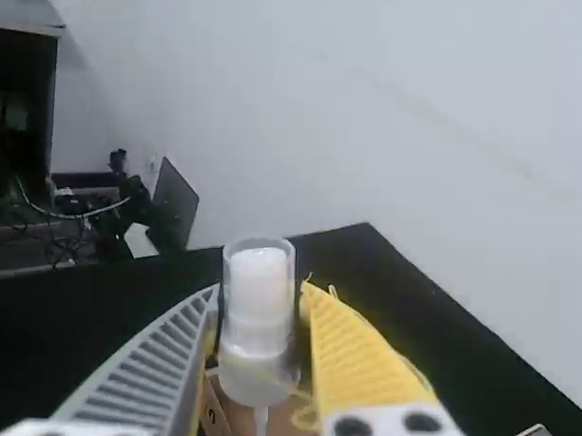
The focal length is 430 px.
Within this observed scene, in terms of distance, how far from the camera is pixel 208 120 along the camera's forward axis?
49.97 inches

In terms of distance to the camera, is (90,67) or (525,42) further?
(90,67)

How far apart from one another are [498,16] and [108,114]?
4.994ft

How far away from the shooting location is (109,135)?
5.822 feet

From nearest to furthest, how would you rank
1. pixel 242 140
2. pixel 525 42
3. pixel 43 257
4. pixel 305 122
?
pixel 525 42
pixel 305 122
pixel 242 140
pixel 43 257

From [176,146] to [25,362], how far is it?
42.68 inches

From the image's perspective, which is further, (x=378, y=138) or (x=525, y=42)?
(x=378, y=138)

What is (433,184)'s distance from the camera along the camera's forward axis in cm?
75.1

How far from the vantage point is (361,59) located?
83.8cm

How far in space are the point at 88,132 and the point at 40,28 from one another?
1.384 ft

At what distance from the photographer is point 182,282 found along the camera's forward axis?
23.19 inches

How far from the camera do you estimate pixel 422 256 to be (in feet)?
2.555

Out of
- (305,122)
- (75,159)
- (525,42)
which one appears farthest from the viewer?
(75,159)

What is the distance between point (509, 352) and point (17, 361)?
65.7cm

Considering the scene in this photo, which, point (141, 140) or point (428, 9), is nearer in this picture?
point (428, 9)

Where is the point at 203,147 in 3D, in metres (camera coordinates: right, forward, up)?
(-0.268, 1.306, 0.214)

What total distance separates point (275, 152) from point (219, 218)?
31.6 cm

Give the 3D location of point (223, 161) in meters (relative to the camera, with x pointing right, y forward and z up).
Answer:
(-0.192, 1.226, 0.163)

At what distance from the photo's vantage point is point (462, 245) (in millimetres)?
722

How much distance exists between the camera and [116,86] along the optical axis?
169.4cm

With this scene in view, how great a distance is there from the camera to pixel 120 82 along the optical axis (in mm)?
1677

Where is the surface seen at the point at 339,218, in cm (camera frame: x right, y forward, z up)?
(10.3, 91.2, 0.0)

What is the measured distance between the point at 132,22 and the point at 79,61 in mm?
278
